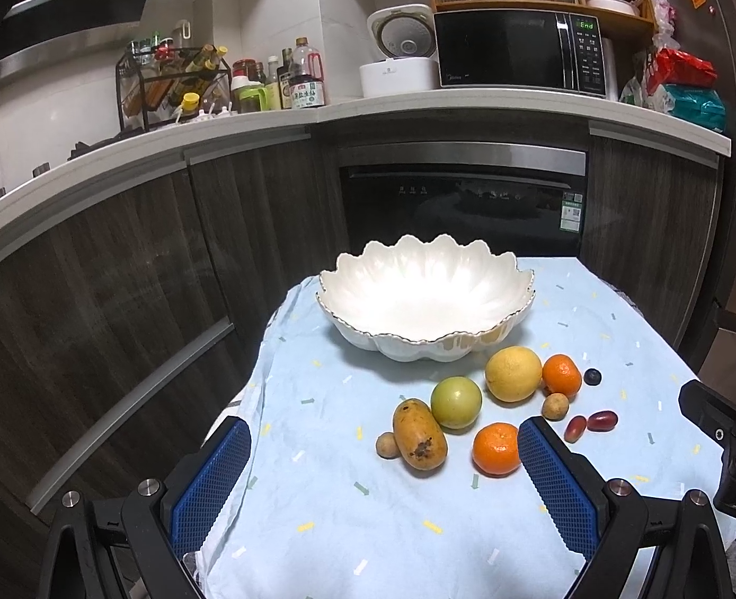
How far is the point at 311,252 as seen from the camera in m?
0.821

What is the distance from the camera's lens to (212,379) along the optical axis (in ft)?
1.954

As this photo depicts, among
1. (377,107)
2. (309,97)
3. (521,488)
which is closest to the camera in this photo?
(521,488)

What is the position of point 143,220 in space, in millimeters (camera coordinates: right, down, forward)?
(-363, -134, 427)

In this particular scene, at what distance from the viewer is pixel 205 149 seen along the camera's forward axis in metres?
0.499

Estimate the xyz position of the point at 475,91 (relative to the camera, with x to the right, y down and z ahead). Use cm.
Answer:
(19.9, -40.9, 51.6)

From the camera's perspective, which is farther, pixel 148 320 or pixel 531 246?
pixel 531 246

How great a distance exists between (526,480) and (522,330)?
223 millimetres

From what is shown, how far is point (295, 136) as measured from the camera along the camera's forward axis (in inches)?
27.30

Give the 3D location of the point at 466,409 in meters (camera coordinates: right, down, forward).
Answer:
(0.083, 0.093, 0.257)

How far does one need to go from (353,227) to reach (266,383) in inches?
23.08

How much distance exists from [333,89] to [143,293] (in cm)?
77.2

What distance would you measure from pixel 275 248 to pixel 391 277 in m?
0.328

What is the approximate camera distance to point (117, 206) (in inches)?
14.88

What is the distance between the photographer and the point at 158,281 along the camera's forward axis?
472 mm

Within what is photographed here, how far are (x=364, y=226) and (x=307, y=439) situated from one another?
2.111 feet

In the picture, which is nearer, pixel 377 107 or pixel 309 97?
pixel 377 107

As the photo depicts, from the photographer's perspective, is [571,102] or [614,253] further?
[614,253]

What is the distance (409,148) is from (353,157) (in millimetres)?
150

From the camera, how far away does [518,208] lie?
0.618m

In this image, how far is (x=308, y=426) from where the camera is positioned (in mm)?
294

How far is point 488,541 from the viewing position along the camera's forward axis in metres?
0.172

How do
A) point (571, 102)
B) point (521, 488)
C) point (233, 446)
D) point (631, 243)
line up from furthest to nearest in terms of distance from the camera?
point (631, 243) > point (571, 102) > point (521, 488) > point (233, 446)
